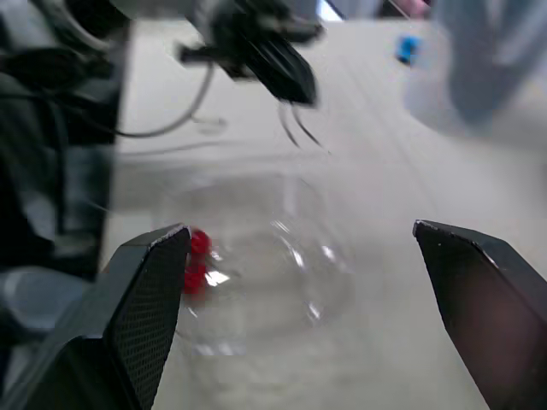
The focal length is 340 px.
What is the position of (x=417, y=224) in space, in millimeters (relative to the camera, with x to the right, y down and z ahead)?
(42, 5, 98)

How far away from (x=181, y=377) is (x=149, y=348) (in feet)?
0.777

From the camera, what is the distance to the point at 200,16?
0.863ft

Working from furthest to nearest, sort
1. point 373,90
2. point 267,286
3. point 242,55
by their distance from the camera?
point 373,90 > point 267,286 > point 242,55

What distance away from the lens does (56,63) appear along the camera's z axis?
0.986 ft

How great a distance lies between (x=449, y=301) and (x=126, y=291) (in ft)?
0.241

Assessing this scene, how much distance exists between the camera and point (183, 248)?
0.096 m

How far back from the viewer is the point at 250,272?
13.24 inches

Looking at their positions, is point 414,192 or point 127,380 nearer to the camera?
point 127,380

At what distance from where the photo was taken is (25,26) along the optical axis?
11.06 inches

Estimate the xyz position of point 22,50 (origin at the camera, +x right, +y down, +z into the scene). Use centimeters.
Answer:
(-21.6, -13.5, 28.7)

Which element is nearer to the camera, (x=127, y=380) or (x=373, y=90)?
(x=127, y=380)

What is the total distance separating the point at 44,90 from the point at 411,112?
0.483 m

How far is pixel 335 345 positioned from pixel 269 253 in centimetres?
11.0

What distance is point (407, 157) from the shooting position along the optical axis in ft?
1.518

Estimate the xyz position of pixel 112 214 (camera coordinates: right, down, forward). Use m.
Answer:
(-0.178, 0.008, 0.371)

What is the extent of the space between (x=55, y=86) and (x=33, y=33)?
0.050 metres

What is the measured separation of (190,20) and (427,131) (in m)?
0.378

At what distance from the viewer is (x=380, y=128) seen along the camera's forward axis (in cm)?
49.8

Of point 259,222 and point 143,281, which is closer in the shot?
point 143,281

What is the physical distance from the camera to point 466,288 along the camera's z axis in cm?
7.5

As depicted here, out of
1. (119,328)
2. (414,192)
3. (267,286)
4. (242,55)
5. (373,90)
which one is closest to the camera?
(119,328)

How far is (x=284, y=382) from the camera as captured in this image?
0.275 metres
